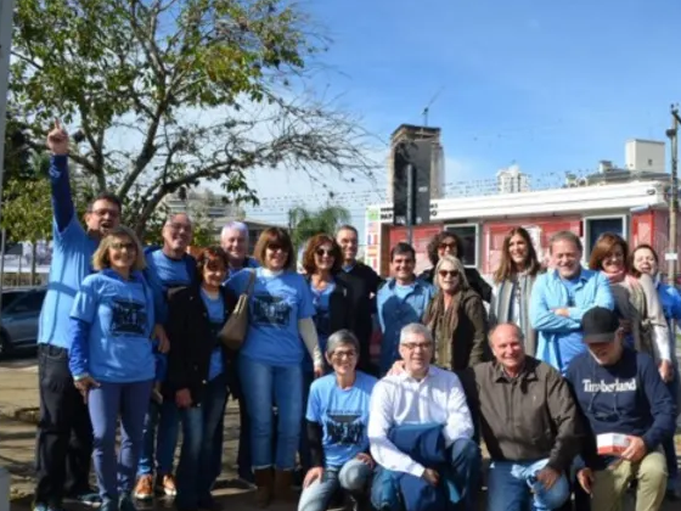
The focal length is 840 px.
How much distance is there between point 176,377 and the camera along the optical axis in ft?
16.1

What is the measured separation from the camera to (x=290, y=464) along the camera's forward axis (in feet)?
16.8

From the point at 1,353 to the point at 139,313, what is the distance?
13243 mm

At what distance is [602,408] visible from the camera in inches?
173

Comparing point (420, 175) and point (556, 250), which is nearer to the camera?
point (556, 250)

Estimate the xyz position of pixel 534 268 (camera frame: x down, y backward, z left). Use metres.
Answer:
(0.08, -5.40, -1.26)

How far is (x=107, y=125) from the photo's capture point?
6966 mm

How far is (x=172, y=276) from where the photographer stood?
17.1 ft

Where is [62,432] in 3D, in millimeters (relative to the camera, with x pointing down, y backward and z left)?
(918, -4524, 1431)

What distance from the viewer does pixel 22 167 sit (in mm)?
7128

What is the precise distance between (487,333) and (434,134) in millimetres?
3189

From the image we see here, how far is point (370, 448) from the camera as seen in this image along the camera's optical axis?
15.4 feet

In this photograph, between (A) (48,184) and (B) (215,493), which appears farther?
(A) (48,184)

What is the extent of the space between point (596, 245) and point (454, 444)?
69.5 inches

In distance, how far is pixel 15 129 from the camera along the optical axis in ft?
22.4

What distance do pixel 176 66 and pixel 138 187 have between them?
1.13 metres

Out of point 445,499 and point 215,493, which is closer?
point 445,499

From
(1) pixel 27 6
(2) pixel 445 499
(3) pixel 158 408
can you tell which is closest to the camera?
(2) pixel 445 499

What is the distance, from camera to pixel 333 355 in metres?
4.83

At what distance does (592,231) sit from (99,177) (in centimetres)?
3032

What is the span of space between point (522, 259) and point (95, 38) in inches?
145

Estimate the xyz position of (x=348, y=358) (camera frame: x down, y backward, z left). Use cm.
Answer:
(59, -483, -5)

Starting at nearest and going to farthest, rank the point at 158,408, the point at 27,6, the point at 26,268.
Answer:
the point at 158,408 < the point at 27,6 < the point at 26,268
